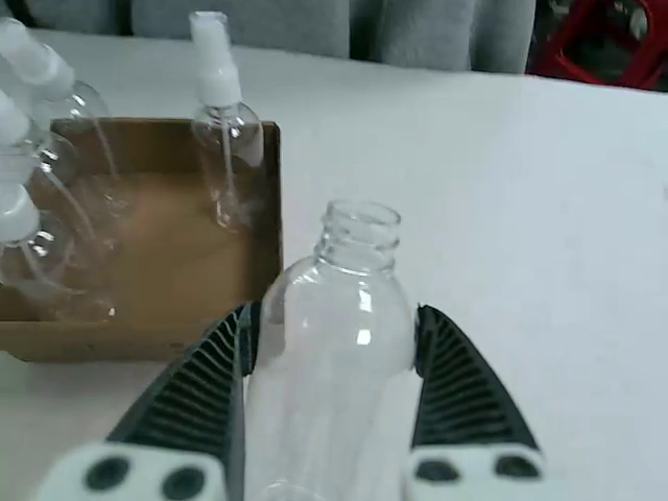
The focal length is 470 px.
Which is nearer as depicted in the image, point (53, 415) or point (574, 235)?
point (53, 415)

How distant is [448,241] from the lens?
0.371m

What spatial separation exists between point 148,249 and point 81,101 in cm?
10.5

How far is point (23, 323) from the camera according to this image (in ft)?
0.784

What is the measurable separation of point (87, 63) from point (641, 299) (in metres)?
0.519

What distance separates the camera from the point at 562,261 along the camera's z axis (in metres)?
0.379

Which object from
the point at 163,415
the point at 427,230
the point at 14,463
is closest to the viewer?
the point at 163,415

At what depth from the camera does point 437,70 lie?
0.480 metres

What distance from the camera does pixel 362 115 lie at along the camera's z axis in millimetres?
430

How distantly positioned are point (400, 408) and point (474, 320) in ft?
0.282

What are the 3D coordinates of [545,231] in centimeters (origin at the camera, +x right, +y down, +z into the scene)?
(16.7, -1.6, 39.0)

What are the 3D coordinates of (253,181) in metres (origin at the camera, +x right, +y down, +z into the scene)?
(-0.062, -0.048, 0.322)

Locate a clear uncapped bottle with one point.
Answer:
[344, 303]

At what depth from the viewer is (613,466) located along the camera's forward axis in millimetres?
300

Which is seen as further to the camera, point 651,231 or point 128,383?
point 651,231

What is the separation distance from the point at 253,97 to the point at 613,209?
0.335 meters

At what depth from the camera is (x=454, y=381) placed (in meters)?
0.101

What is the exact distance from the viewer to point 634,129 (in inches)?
18.27
